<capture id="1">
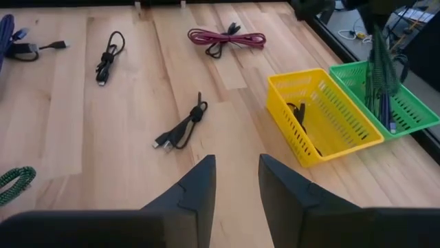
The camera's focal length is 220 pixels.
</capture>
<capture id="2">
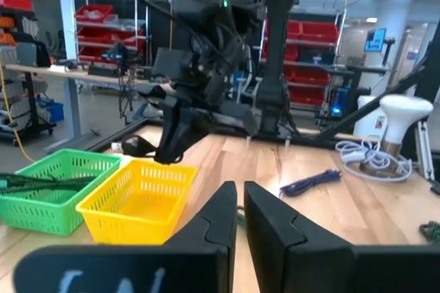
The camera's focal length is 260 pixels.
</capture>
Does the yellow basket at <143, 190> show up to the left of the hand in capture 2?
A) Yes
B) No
A
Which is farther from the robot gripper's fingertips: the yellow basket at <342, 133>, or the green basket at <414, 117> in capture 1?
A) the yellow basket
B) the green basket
B
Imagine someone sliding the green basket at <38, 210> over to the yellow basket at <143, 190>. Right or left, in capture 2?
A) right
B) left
A
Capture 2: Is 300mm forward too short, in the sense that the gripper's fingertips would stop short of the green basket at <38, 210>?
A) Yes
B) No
B
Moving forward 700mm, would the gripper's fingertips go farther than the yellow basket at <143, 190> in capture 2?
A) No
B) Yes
B
